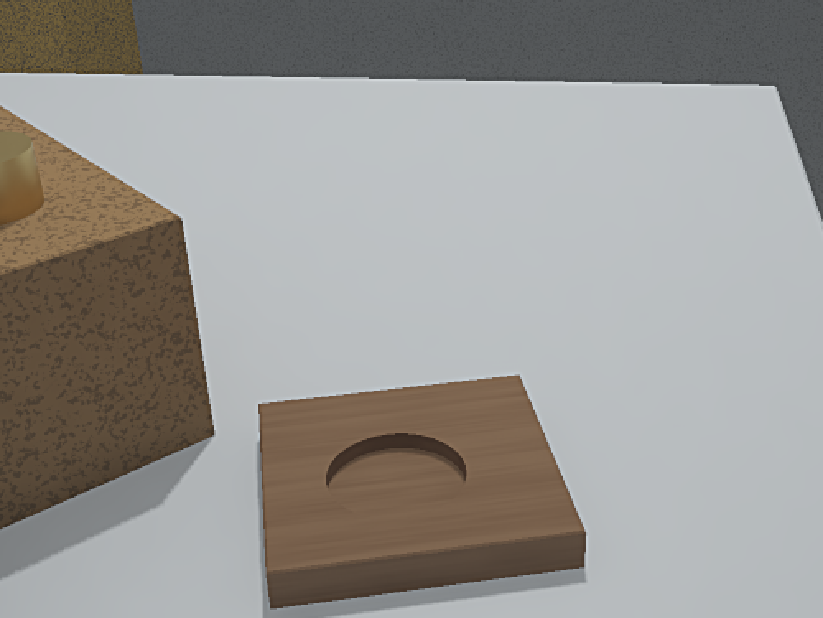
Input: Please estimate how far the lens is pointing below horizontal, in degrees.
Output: 29°
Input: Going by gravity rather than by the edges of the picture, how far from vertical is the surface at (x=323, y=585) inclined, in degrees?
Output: 0°
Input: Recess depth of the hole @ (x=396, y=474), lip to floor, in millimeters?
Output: 5 mm
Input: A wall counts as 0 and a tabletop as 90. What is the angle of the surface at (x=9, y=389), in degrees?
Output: 0°
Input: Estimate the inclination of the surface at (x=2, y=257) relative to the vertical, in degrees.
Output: 90°
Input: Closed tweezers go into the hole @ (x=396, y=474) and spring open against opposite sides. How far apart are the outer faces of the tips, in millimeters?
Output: 35 mm
